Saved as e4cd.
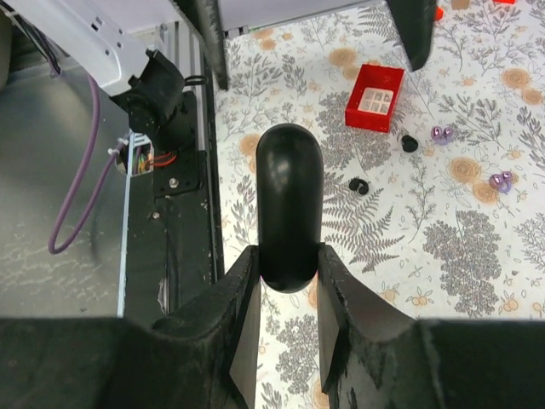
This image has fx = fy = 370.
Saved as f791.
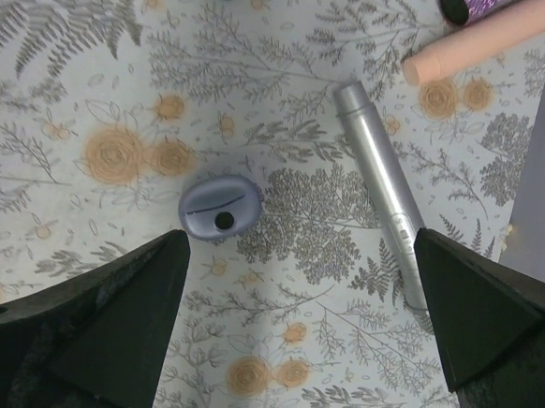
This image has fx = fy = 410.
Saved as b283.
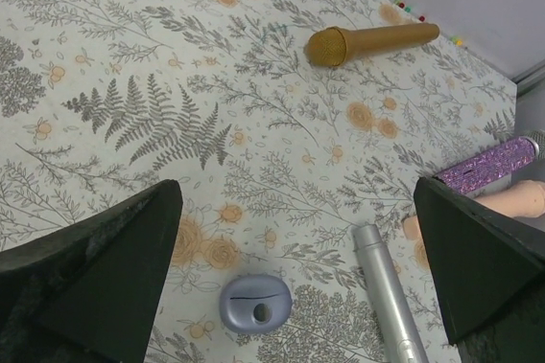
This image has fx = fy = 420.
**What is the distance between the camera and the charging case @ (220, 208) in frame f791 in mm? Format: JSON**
{"estimate_mm": 305}

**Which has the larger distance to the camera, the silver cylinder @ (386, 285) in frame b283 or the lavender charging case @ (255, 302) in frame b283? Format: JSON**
{"estimate": "silver cylinder"}

